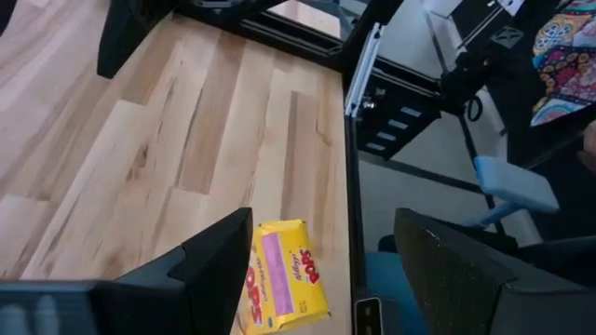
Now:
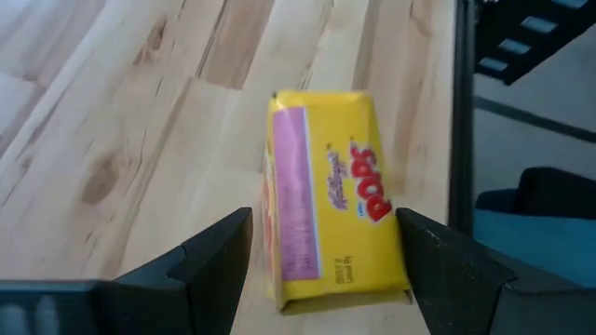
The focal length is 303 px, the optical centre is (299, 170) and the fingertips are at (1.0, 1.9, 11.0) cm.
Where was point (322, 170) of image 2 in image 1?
[289, 263]
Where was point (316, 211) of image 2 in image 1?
[288, 282]
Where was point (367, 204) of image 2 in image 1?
[309, 276]
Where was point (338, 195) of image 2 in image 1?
[297, 274]
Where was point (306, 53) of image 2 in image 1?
[250, 163]
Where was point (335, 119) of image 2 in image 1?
[291, 238]
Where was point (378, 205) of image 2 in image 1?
[313, 276]
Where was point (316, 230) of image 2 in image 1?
[290, 290]
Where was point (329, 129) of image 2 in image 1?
[289, 243]
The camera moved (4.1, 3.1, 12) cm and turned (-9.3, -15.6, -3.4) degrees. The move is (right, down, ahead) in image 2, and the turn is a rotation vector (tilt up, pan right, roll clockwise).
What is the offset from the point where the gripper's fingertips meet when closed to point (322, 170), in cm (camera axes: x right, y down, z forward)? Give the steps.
Match in image 1: (289, 263)
Lens distortion: small
Corrected for the turn = (289, 263) rotated by (9.3, 15.6, 3.4) degrees = (368, 214)
Disparity in x = 368 - 322 = 46 px
Pixels from centre = 368 - 299 = 69 px
Depth = (focal length × move right - pixels from centre × move ahead) / disparity = (303 × 4.1 - 69 × 12) / 46 = (1242.3 - 828) / 46 = 414.3 / 46 = 9.0 cm
Right of the camera = (x - centre x) × depth / focal length = (322 - 299) × 9.0 / 303 = 0.7 cm
Down from the camera = (y - centre y) × depth / focal length = (170 - 170) × 9.0 / 303 = 0.0 cm
From the fingertips = (right, down, depth) - fingertips = (0.7, 0.0, 9.0) - (1.0, 1.9, 11.0) = (-0.3, -1.9, -2.0) cm
If I closed now, would that point be between the fingertips? no
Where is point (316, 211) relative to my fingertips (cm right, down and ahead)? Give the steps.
Match in image 1: (288, 282)
Lens distortion: small
Corrected for the turn = (288, 282) rotated by (9.3, 15.6, 3.4) degrees = (365, 232)
Disparity in x = 365 - 316 = 49 px
Pixels from centre = 365 - 299 = 66 px
Depth = (focal length × move right - pixels from centre × move ahead) / disparity = (303 × 4.1 - 66 × 12) / 49 = (1242.3 - 792) / 49 = 450.3 / 49 = 9.2 cm
Right of the camera = (x - centre x) × depth / focal length = (316 - 299) × 9.2 / 303 = 0.5 cm
Down from the camera = (y - centre y) × depth / focal length = (211 - 170) × 9.2 / 303 = 1.2 cm
From the fingertips = (right, down, depth) - fingertips = (0.5, 1.2, 9.2) - (1.0, 1.9, 11.0) = (-0.5, -0.7, -1.8) cm
If I closed now, would that point be between the fingertips? maybe
